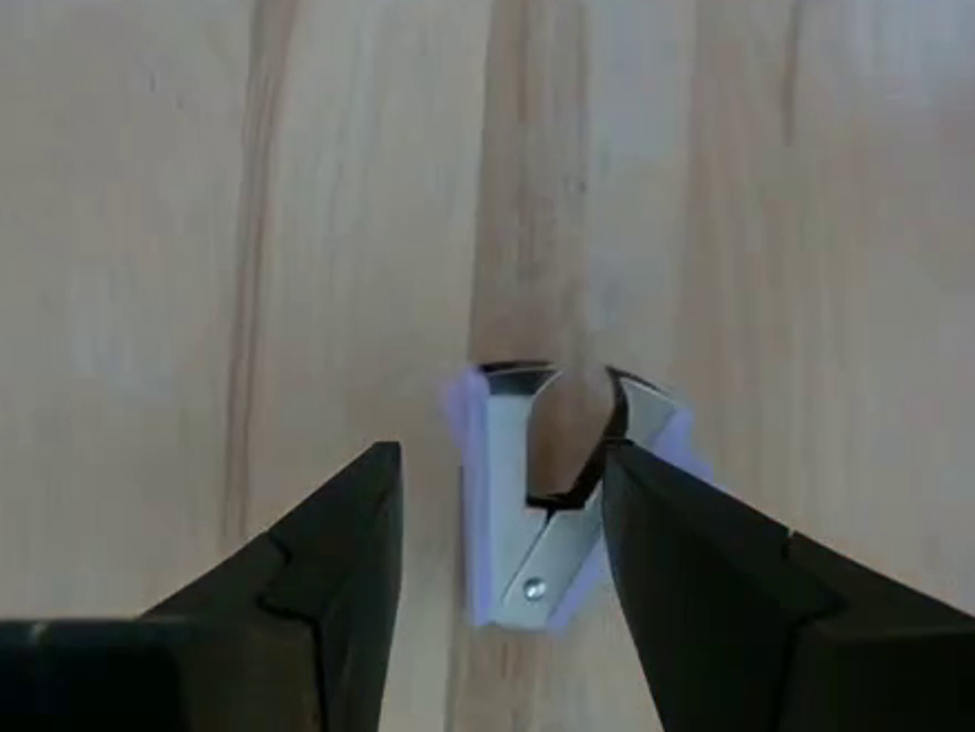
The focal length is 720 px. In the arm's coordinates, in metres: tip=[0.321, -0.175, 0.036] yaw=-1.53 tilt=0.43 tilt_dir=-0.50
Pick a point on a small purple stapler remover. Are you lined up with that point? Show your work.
Small purple stapler remover: at (537, 553)
Spot straight below the gripper: (439, 436)
Gap right in the image ≈ 0.015 m
Gap up in the image ≈ -0.021 m
Image right, in the arm's axes = (cos(yaw), sin(yaw)) = (cos(-1.53), sin(-1.53)) = (0.041, -0.999)
Image up, in the arm's axes = (-sin(yaw), cos(yaw)) = (0.999, 0.041)
Move = gap right × image right + gap up × image up = 0.015 × (0.041, -0.999) + (-0.021) × (0.999, 0.041) = (-0.020, -0.016) m
Goal = tip + move = (0.321, -0.175) + (-0.020, -0.016) = (0.301, -0.191) m
Length of the move = √((-0.020)² + (-0.016)²) = 0.026 m
Lined up (within 0.02 m)? 0.026 ≥ 0.02, so no
